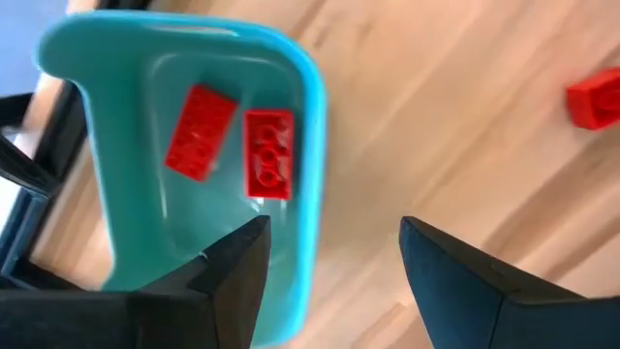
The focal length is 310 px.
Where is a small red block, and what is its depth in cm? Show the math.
Pixel: (593, 96)
Opposite edges: (593, 76), (593, 129)
Apparent size = 129 − 76 = 53 px
Real size ≈ 3.7 cm
Depth = focal length × real size / apparent size = 310 × 3.7 / 53 = 21.6 cm
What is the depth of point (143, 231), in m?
0.250
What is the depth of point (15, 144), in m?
0.243
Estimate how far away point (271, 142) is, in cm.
20.5
